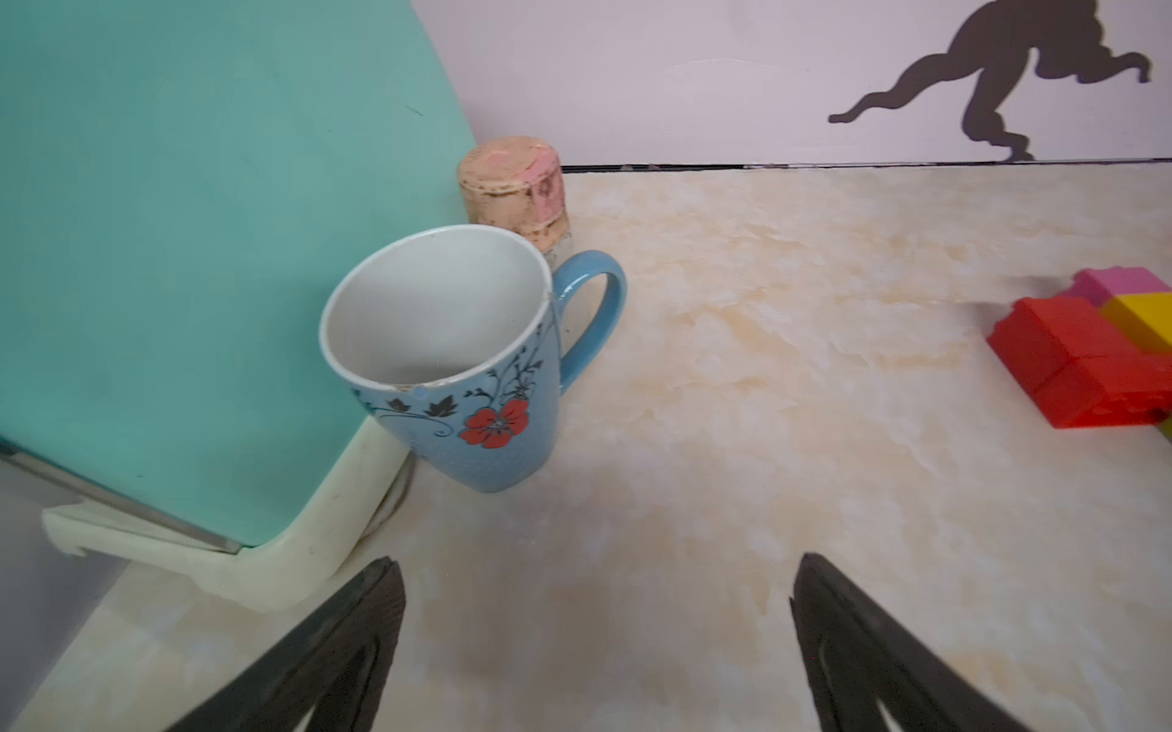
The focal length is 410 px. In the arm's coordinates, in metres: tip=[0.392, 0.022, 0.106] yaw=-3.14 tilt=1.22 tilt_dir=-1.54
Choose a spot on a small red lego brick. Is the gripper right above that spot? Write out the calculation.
Small red lego brick: at (1056, 331)
Spot straight below the gripper: (609, 656)
Offset right in the image ≈ 0.239 m
Offset up in the image ≈ 0.125 m
Image right, in the arm's axes = (cos(yaw), sin(yaw)) = (cos(-3.14), sin(-3.14)) = (-1.000, -0.002)
Image up, in the arm's axes = (-sin(yaw), cos(yaw)) = (0.002, -1.000)
Move = offset right * image right + offset up * image up = 0.239 * (-1.000, -0.002) + 0.125 * (0.002, -1.000) = (-0.239, -0.125) m
Goal = tip + move = (0.392, 0.022) + (-0.239, -0.125) = (0.153, -0.103) m
Distance to move = sqrt((-0.239)^2 + (-0.125)^2) = 0.270 m
Lined up (within 0.02 m)? 0.270 >= 0.02, so no
